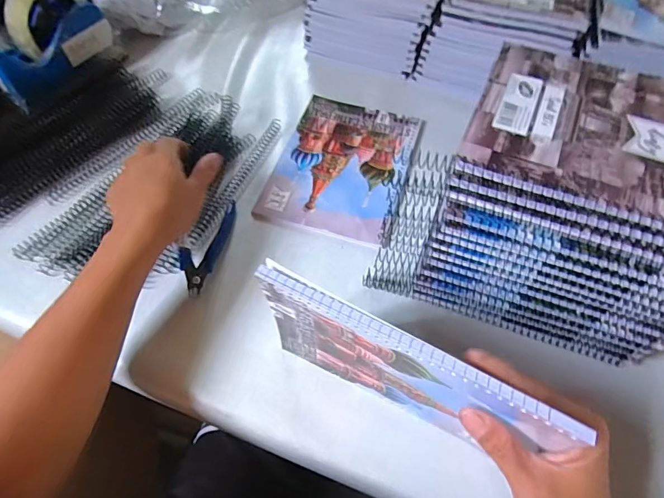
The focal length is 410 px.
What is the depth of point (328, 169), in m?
0.478
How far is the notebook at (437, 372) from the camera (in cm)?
28.7
